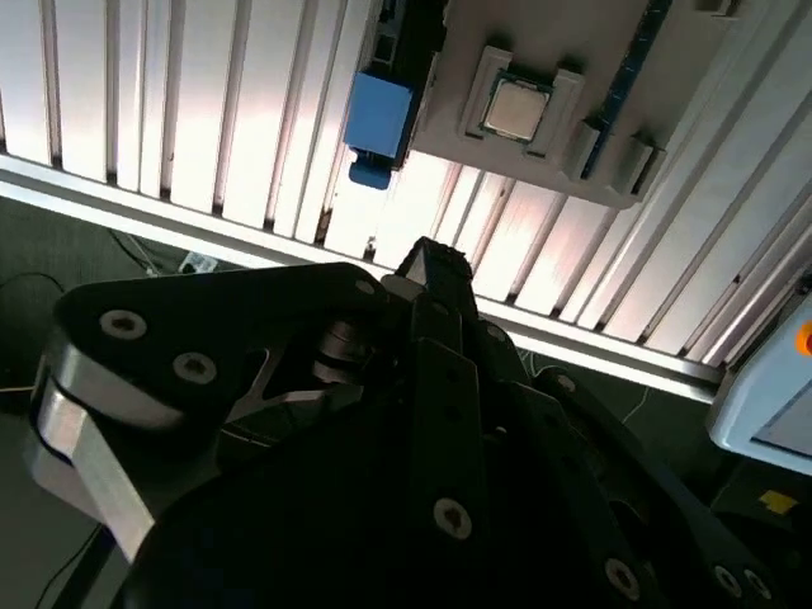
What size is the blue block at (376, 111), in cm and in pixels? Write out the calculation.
True size ≈ 2.6 cm
Edge pixels: (367, 150), (385, 80)
Apparent size = sqrt((385 - 367)^2 + (150 - 80)^2) = 72 px
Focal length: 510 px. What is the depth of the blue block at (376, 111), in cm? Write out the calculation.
Depth = focal length * true size / apparent size = 510 * 2.6 / 72 = 18.4 cm
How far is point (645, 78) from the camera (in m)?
0.312
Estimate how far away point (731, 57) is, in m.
0.310
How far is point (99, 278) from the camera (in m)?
1.412
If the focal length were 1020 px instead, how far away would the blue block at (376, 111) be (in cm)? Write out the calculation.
Depth = focal length * true size / apparent size = 1020 * 2.6 / 72 = 36.8 cm
